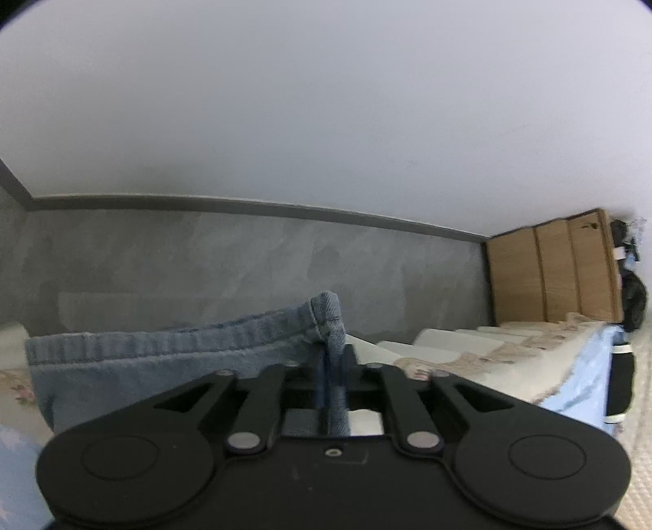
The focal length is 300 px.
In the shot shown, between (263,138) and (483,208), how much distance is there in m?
0.671

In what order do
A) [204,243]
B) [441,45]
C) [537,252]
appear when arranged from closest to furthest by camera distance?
[441,45]
[204,243]
[537,252]

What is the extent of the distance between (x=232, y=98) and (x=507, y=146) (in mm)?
493

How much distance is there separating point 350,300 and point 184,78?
71.2cm

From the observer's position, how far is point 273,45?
10.49 inches

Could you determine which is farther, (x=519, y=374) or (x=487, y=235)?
(x=487, y=235)

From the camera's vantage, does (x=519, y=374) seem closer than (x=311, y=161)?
Yes

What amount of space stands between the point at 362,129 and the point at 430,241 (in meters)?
0.679

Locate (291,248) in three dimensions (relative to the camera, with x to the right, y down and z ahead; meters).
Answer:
(-0.117, -0.080, 0.817)

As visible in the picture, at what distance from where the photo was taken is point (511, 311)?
1.070m

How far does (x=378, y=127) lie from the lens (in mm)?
454

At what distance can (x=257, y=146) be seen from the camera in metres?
0.494

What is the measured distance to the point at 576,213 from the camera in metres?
0.797

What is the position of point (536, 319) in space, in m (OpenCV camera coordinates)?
(0.772, 0.158, 0.963)

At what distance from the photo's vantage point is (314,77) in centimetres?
33.1

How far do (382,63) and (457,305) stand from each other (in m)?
0.956

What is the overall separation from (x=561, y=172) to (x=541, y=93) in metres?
0.331

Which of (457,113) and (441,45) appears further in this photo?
(457,113)

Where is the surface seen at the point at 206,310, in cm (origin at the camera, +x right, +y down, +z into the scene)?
(-31.6, 8.1, 69.7)

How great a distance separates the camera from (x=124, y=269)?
611mm

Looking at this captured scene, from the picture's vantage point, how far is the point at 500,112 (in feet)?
1.236

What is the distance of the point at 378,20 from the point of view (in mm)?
234

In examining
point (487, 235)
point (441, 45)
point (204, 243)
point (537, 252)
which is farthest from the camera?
point (487, 235)
